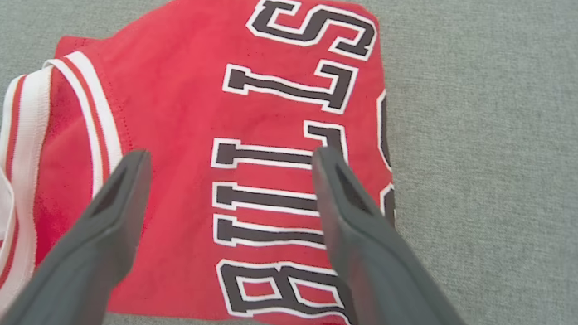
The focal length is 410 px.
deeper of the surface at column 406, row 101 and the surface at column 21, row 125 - The surface at column 406, row 101
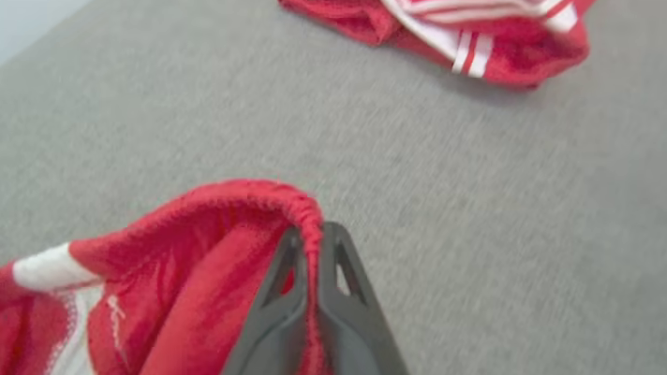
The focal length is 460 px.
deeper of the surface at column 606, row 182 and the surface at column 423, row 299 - The surface at column 606, row 182
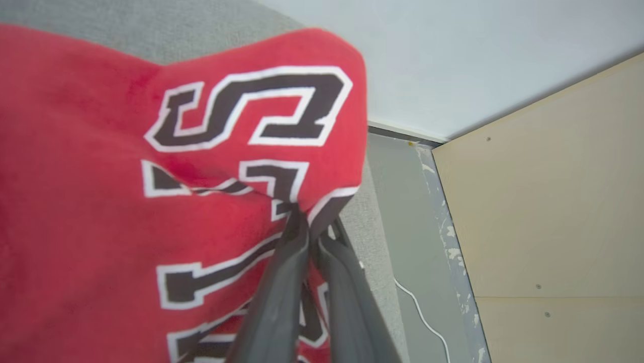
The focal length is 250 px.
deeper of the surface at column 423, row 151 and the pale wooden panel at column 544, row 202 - The surface at column 423, row 151
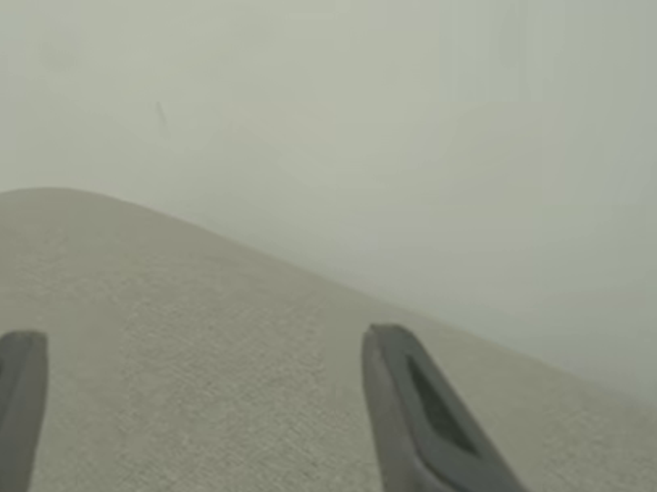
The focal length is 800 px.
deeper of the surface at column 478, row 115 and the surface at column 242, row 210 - The surface at column 242, row 210
